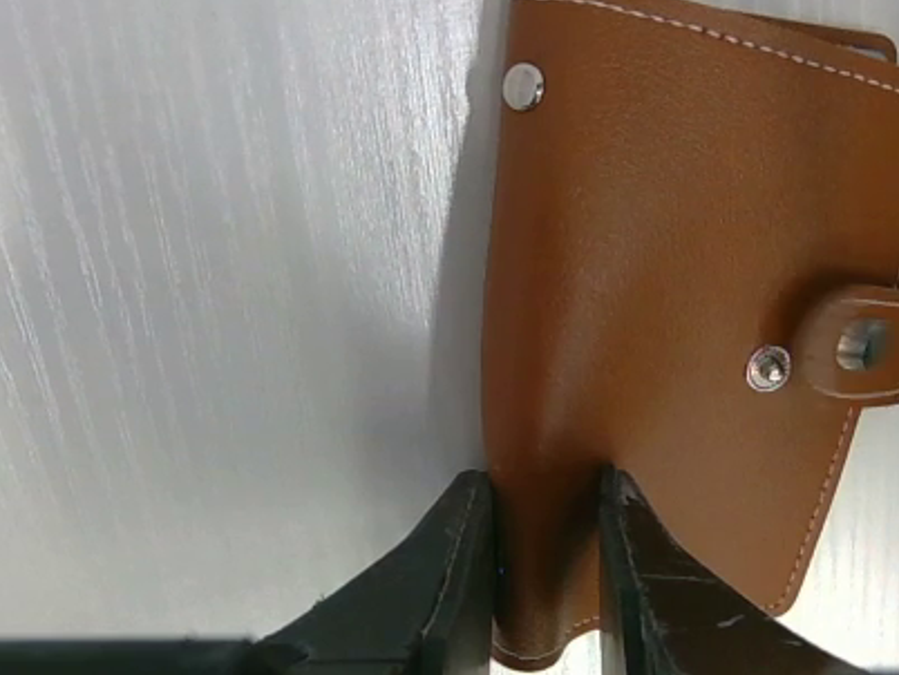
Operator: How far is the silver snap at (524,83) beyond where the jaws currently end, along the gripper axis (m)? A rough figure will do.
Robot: Around 0.03 meters.
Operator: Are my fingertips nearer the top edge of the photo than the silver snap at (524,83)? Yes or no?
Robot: No.
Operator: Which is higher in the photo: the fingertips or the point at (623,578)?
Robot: The fingertips.
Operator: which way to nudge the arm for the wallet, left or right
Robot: Right.
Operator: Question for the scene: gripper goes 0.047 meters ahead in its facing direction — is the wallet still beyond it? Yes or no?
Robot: No.
